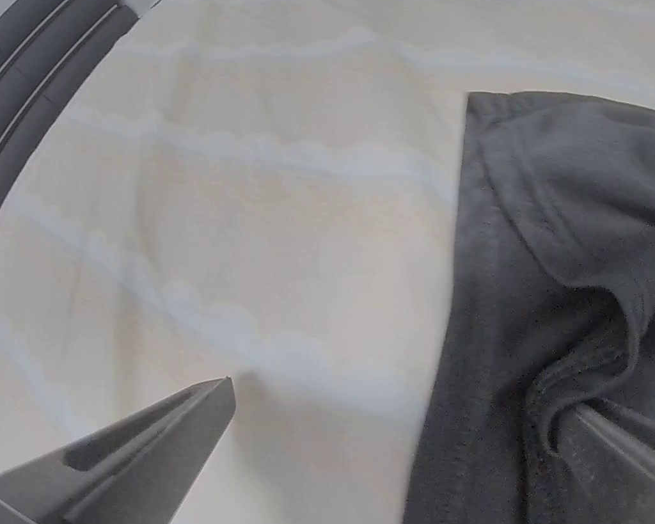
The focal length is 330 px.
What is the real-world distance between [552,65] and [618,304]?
11.2 centimetres

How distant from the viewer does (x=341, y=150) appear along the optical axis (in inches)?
5.03

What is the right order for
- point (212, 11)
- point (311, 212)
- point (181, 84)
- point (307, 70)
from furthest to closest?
point (212, 11)
point (181, 84)
point (307, 70)
point (311, 212)

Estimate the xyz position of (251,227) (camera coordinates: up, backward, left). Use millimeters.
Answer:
(13, -128, 30)

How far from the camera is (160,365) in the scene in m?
0.12

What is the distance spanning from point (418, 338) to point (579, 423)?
50 mm

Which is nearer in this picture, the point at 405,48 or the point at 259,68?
the point at 405,48

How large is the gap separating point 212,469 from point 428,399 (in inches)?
2.94

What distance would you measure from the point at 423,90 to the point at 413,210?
2.37 inches

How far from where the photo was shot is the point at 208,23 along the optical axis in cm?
21.7

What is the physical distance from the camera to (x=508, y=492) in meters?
0.07

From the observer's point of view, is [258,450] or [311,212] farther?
[311,212]

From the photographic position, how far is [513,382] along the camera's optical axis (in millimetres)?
77

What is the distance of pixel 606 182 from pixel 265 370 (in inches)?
4.91

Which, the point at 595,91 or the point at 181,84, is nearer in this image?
the point at 595,91

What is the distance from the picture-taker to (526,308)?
8.1cm

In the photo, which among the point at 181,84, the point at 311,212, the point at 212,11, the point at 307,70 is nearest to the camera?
the point at 311,212

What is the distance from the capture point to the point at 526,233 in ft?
0.29

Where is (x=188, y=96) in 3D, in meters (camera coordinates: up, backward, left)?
(0.095, -0.178, 0.085)

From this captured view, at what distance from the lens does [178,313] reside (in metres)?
0.12

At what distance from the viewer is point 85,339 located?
5.39 inches

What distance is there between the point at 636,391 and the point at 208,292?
0.14 metres

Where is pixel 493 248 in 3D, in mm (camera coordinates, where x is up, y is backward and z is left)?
(3, -92, -49)
